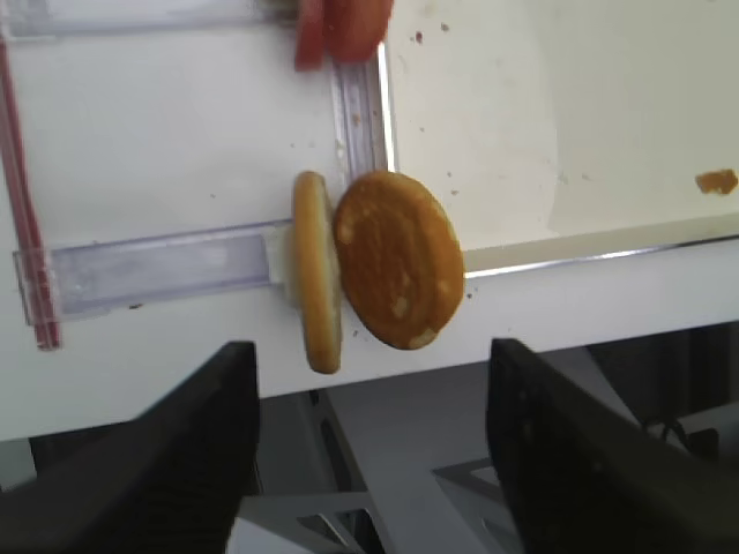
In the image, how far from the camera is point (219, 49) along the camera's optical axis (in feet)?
0.954

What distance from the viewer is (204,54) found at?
0.290 metres

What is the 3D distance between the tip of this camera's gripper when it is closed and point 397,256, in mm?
136

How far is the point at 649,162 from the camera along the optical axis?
13.37 inches

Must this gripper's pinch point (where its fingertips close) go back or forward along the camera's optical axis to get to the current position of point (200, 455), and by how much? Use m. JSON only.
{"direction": "back", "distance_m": 0.039}

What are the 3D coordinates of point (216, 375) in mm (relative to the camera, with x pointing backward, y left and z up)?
(-98, 27, -22)

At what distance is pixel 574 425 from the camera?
3.22 inches

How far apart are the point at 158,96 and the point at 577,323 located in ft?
0.897

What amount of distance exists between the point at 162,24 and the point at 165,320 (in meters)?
0.152

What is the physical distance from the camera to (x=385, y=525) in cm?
51.1

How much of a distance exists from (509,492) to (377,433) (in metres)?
0.478

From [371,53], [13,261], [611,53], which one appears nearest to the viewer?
[371,53]

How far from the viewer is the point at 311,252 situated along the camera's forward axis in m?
0.219

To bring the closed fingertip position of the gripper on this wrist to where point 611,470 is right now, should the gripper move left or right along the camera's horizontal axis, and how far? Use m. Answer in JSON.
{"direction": "right", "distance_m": 0.028}

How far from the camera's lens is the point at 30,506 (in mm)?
61

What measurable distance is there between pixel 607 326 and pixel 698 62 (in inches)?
6.48

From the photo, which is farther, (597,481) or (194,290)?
(194,290)

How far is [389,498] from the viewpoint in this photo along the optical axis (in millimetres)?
547

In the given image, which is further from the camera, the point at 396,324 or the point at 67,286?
the point at 67,286

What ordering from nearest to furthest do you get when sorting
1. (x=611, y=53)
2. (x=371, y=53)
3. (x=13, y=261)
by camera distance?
(x=371, y=53) < (x=13, y=261) < (x=611, y=53)

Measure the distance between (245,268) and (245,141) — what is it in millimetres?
68

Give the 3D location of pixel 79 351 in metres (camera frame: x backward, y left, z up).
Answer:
(-0.301, 0.154, -0.053)

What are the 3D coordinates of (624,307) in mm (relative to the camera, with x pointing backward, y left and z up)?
(-355, -158, -36)

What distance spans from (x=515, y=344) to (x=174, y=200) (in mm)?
230

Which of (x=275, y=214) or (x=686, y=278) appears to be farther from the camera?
(x=686, y=278)

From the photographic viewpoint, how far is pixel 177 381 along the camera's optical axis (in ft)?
1.028

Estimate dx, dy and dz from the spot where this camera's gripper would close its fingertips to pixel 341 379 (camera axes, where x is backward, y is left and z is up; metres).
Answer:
(-0.209, 0.018, -0.047)
